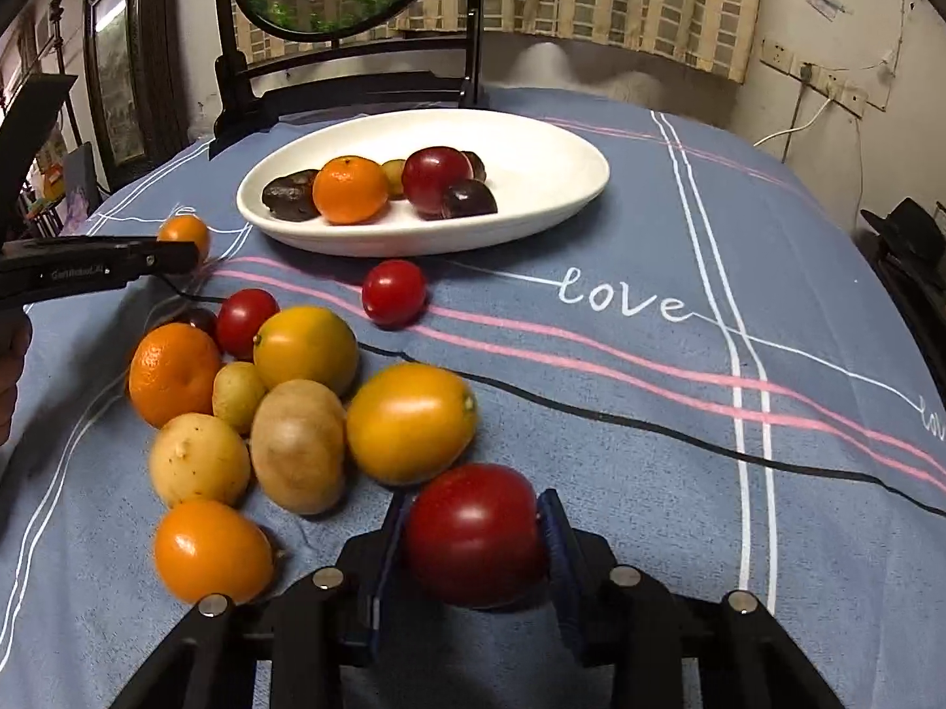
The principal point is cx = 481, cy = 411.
Where in 3D space is the dark red plum, relative to the camera? Use the camera axes x right, y down, z forward and give the answer in mm.
(0, 32, 92)
